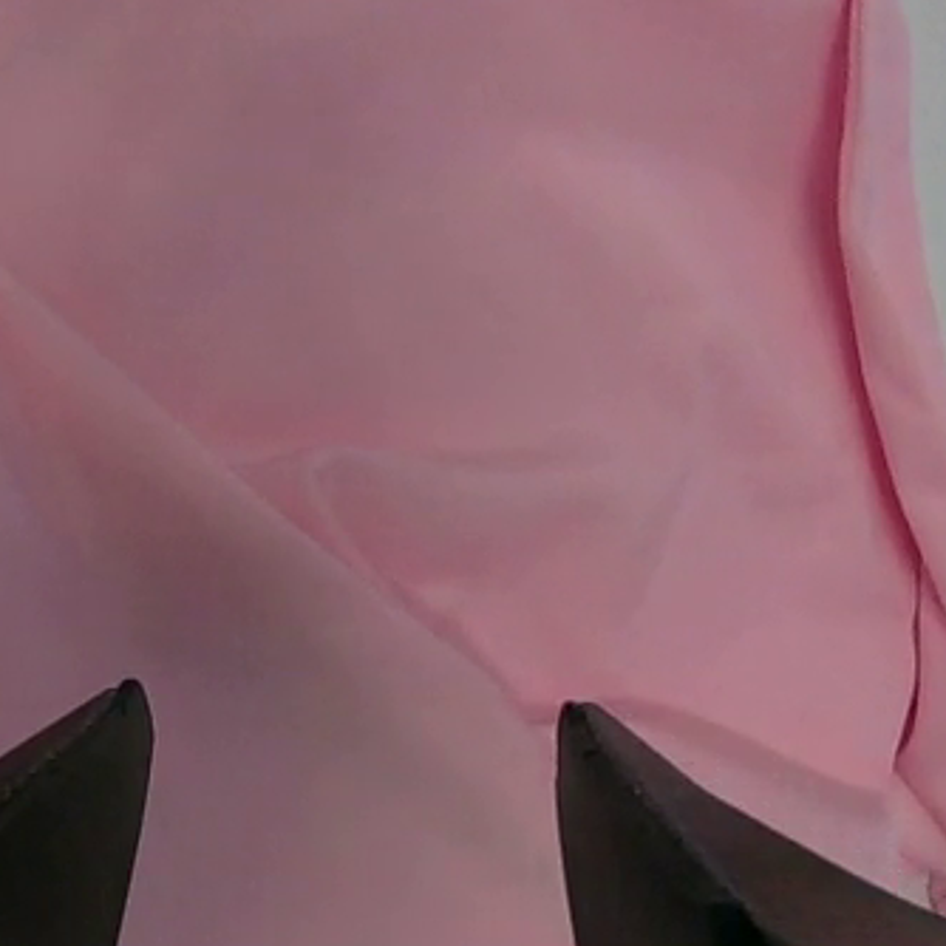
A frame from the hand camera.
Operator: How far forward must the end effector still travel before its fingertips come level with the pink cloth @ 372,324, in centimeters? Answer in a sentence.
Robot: Only counting the approach direction, the pink cloth @ 372,324 is forward of the fingertip plane by 15 cm.
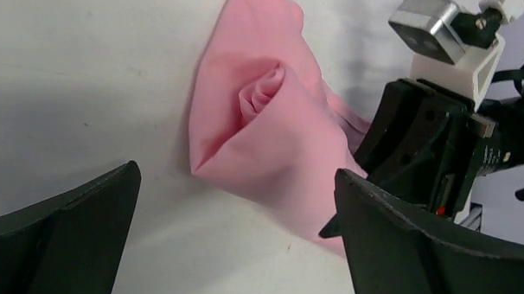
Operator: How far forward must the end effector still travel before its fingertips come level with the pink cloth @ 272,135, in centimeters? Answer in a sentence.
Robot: Only counting the approach direction, the pink cloth @ 272,135 is forward of the fingertip plane by 3 cm.
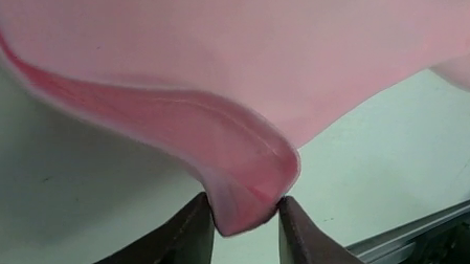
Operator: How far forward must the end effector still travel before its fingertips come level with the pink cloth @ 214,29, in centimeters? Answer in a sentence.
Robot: Only counting the approach direction, the pink cloth @ 214,29 is forward of the fingertip plane by 6 cm.
